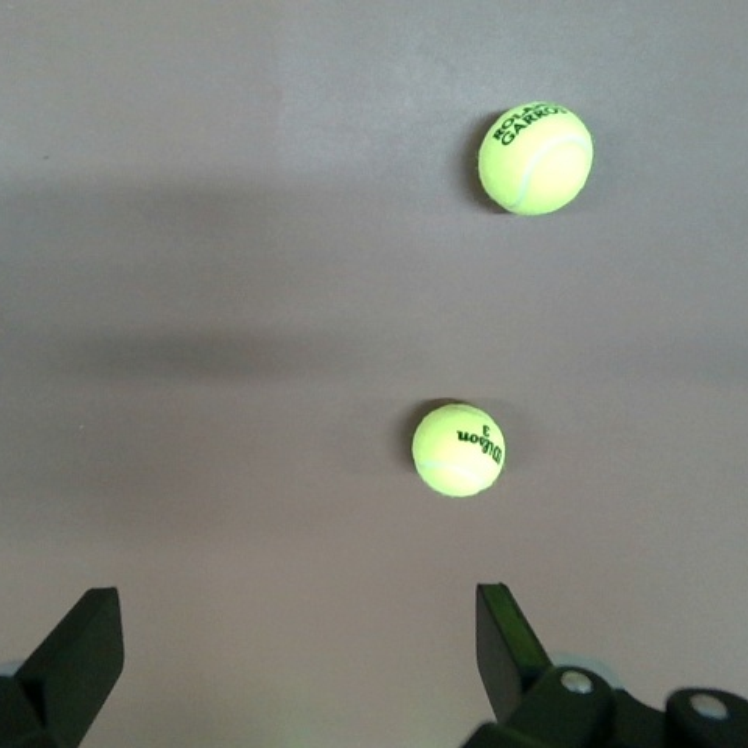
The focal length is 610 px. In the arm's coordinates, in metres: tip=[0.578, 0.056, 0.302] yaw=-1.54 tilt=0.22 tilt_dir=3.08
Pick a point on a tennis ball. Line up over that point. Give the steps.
Tennis ball: at (533, 159)
Going straight down, the gripper lands at: (328, 321)
Error right in the picture ≈ 0.126 m
Error up in the picture ≈ 0.113 m
Picture right, in the arm's axes = (cos(yaw), sin(yaw)) = (cos(-1.54), sin(-1.54)) = (0.031, -1.000)
Picture up, in the arm's axes = (-sin(yaw), cos(yaw)) = (1.000, 0.031)
Move = error right × picture right + error up × picture up = 0.126 × (0.031, -1.000) + 0.113 × (1.000, 0.031) = (0.117, -0.122) m
New position = tip + move = (0.578, 0.056) + (0.117, -0.122) = (0.695, -0.066) m
Distance to move = √(0.117² + (-0.122)²) = 0.169 m
Lined up before moving (within 0.02 m)? 0.169 ≥ 0.02, so no
